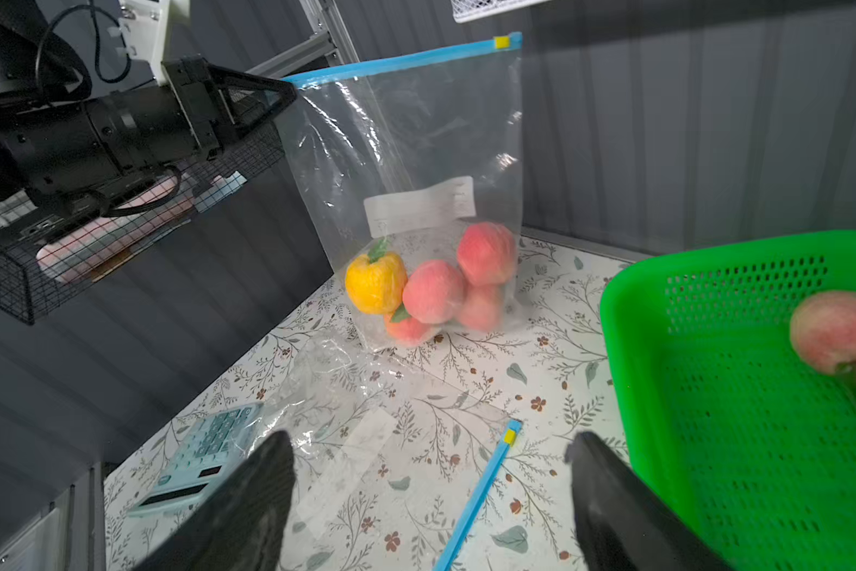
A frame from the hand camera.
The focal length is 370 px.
If the green basket at pixel x=758, y=451 were pushed directly toward the centre of the photo, which way would it move in the image, left or right? left
If the gripper must avoid moving toward the peach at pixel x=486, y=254, should it shift left or right in the camera image? left
